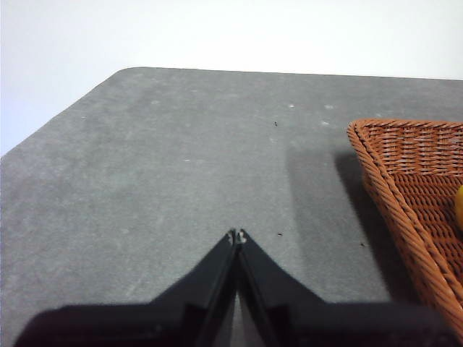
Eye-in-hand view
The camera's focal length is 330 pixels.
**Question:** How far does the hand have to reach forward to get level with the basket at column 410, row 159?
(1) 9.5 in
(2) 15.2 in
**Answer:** (1)

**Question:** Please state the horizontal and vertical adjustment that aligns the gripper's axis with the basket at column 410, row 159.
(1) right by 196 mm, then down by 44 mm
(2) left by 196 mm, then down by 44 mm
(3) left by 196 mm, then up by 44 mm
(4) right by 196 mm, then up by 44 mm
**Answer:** (1)

